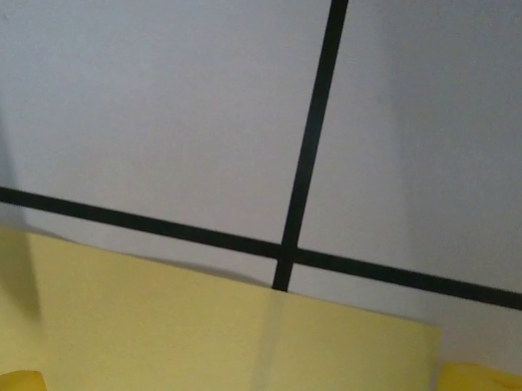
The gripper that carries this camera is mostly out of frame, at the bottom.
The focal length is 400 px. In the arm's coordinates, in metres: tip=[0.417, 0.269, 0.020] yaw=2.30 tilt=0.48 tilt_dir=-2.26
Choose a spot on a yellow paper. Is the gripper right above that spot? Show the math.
Yellow paper: pixel (184, 373)
Spot straight below the gripper: (239, 381)
Error right in the image ≈ -0.014 m
Error up in the image ≈ 0.002 m
Image right, in the arm's axes = (cos(yaw), sin(yaw)) = (cos(2.30), sin(2.30)) = (-0.666, 0.746)
Image up, in the arm's axes = (-sin(yaw), cos(yaw)) = (-0.746, -0.666)
Move = error right × image right + error up × image up = -0.014 × (-0.666, 0.746) + 0.002 × (-0.746, -0.666) = (0.008, -0.012) m
Target = tip + move = (0.417, 0.269) + (0.008, -0.012) = (0.425, 0.257) m
Distance to move = √(0.008² + (-0.012)²) = 0.014 m
Lined up (within 0.02 m)? 0.014 < 0.02, so yes
